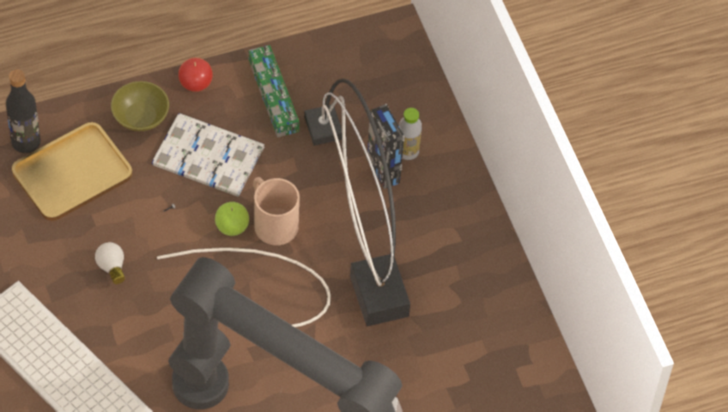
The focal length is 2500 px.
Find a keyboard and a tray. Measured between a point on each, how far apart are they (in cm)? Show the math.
Keyboard: pixel (57, 360), depth ≈ 480.2 cm
Tray: pixel (71, 171), depth ≈ 504.8 cm
Offset across the image ≈ 36.6 cm
Depth offset = 504.8 - 480.2 = 24.6 cm
Total distance = √(offset across the image² + depth offset²) = √(36.6² + 24.6²) = 44.1 cm
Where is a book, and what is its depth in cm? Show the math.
Position in the image: (208, 154)
Opposite edges: (165, 138), (251, 170)
Size in the image = √((251 - 165)² + (170 - 138)²) = 92 px
Physical size ≈ 19.1 cm
Distance from the camera = focal length × physical size / size in the image = 2500 × 19.1 / 92 = 519.0 cm
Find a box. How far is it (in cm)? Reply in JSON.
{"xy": [389, 145], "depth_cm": 492.3}
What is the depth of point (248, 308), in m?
4.451
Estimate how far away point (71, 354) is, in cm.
481.2
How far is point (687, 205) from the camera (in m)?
5.788
